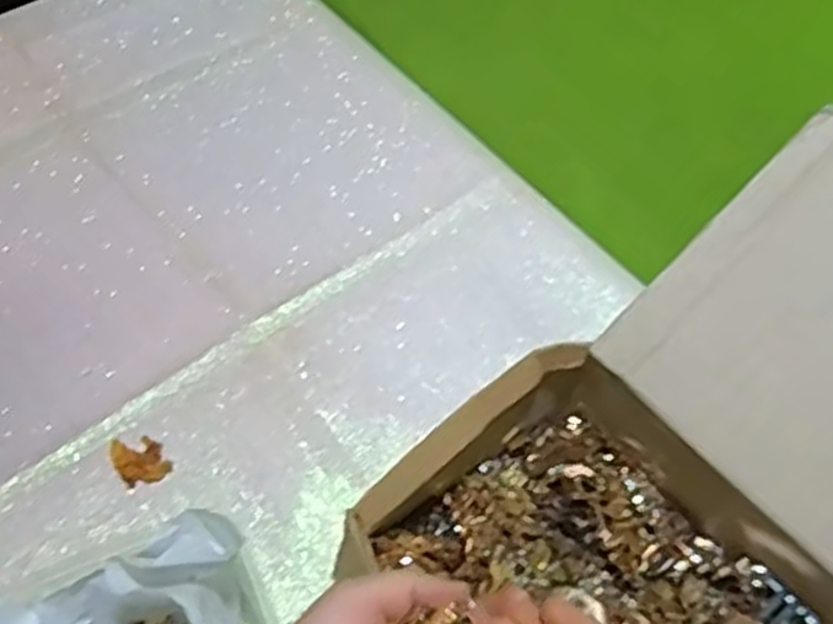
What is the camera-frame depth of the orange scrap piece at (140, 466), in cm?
59.8
